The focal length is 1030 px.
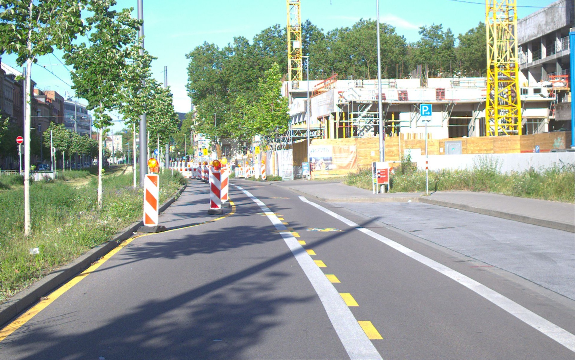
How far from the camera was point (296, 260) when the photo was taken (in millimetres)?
15582

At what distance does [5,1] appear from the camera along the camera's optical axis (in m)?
17.5

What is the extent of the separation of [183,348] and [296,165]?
68.2 metres

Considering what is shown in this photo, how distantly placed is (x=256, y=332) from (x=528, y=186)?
2457 centimetres

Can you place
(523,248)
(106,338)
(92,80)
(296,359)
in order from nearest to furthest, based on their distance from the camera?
(296,359) < (106,338) < (523,248) < (92,80)

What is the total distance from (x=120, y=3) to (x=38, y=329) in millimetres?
19222

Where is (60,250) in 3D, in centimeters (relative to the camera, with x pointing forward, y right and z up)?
(1490, -327, -107)

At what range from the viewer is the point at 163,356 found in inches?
316

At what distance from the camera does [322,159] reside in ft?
236

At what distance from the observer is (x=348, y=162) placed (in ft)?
236

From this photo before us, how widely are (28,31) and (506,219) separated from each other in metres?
12.4

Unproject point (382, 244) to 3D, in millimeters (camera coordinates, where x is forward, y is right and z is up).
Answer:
(18843, 1781, -1240)

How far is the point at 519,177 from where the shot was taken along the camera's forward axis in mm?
35738

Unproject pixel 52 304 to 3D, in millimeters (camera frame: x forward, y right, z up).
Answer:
(10670, -2423, -1319)

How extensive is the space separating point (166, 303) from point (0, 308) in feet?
5.84

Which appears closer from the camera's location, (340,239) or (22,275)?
(22,275)

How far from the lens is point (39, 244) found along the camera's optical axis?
15.4m

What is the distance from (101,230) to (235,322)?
7601mm

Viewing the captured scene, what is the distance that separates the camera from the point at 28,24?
17.9 m

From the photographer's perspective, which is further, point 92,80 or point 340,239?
point 92,80

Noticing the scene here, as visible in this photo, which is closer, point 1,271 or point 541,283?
point 1,271

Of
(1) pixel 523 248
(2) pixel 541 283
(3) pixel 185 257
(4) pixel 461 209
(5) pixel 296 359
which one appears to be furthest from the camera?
(4) pixel 461 209

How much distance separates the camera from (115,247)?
665 inches
